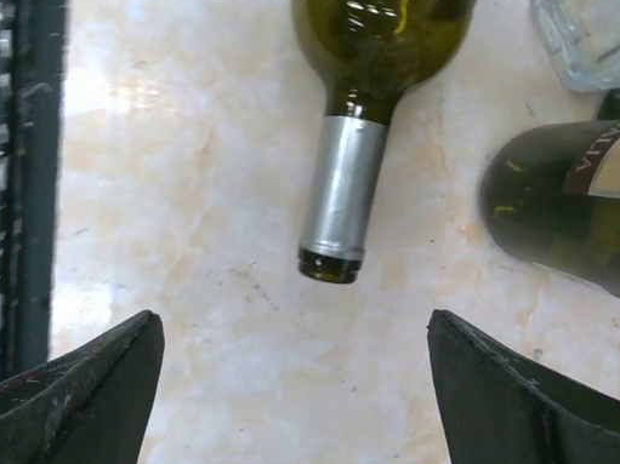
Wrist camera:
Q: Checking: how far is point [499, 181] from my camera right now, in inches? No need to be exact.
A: 10 in
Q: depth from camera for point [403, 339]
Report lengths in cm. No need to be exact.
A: 28 cm
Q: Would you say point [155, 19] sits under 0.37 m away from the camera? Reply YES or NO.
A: YES
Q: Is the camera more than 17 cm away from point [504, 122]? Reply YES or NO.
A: YES
